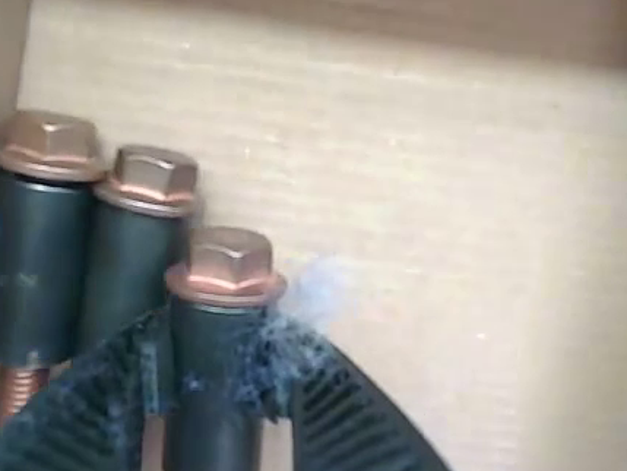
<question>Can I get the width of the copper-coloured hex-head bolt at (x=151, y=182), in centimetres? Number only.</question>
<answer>1.5</answer>
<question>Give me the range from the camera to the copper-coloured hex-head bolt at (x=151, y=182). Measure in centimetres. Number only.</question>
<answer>11.7</answer>
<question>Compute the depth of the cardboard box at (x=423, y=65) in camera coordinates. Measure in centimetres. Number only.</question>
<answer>13.5</answer>
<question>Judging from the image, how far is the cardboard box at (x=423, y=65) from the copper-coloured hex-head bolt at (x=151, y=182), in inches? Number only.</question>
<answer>2.4</answer>
